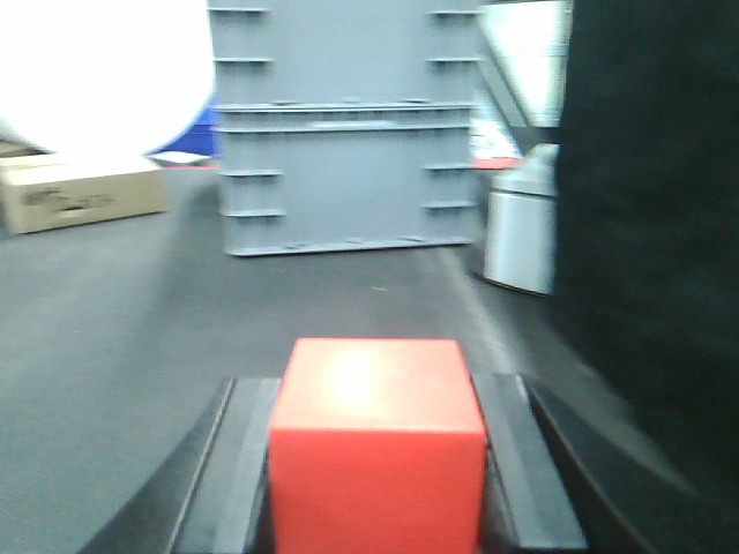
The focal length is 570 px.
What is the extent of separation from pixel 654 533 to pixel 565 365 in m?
0.585

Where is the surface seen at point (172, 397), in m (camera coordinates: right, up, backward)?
(-0.198, -0.141, -0.577)

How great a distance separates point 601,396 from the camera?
0.564 m

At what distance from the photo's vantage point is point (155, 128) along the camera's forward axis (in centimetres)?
143.2

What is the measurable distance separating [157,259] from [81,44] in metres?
0.628

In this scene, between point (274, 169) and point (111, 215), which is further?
point (111, 215)

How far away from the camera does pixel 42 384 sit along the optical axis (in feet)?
1.957

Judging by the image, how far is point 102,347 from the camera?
0.664 m

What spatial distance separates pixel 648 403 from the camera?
0.504 metres

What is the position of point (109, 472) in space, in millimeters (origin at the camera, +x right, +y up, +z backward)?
(-218, -181, -482)

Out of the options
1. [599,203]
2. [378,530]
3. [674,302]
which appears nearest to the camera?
[378,530]

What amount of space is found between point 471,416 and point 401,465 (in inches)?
0.95

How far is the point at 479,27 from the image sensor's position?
2.521 feet

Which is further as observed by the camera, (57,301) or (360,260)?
(360,260)

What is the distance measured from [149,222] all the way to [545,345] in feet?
2.490

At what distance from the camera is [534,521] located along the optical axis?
8.1cm

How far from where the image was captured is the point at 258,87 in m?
0.804

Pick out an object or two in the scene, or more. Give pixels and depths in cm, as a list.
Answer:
- grey crate [348,128]: 84.4 cm
- pale bin [520,225]: 72.9 cm
- red block [375,451]: 8.9 cm
